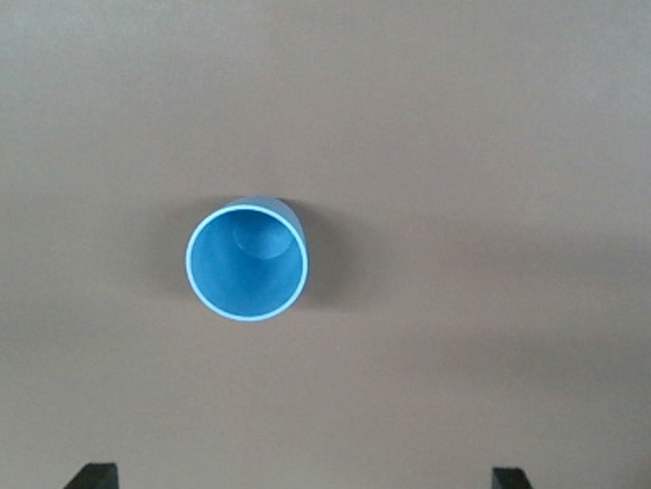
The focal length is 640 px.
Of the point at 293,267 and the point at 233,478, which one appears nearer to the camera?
the point at 293,267

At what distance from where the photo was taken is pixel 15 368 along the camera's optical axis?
21.88 inches

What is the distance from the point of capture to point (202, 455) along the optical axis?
0.57 metres

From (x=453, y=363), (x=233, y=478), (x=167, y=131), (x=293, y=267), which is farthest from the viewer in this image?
(x=233, y=478)

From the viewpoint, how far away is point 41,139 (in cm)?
50.7

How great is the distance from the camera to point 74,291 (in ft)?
1.76

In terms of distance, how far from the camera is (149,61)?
488 mm

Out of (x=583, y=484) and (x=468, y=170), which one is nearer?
(x=468, y=170)

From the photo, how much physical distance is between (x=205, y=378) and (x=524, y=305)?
0.28 meters

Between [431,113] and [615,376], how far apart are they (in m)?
0.28

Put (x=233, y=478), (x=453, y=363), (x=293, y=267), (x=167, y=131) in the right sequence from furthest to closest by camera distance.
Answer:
(x=233, y=478)
(x=453, y=363)
(x=167, y=131)
(x=293, y=267)

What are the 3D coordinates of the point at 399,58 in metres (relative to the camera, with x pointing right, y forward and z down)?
(0.056, 0.478, -0.141)

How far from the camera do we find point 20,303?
54.1 cm

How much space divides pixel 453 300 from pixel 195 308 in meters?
0.22

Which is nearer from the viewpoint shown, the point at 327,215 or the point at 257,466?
the point at 327,215

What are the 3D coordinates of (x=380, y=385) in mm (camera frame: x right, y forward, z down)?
(47, 543, 122)

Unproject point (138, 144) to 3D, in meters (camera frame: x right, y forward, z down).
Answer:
(-0.147, 0.504, -0.078)

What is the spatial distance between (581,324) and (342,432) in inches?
8.87

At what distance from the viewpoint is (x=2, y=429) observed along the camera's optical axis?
57.1 centimetres

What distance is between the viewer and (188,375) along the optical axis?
550 mm

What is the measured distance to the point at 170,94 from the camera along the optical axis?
19.41 inches

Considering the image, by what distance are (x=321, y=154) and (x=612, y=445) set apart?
36.2 cm

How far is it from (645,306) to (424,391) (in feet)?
0.65
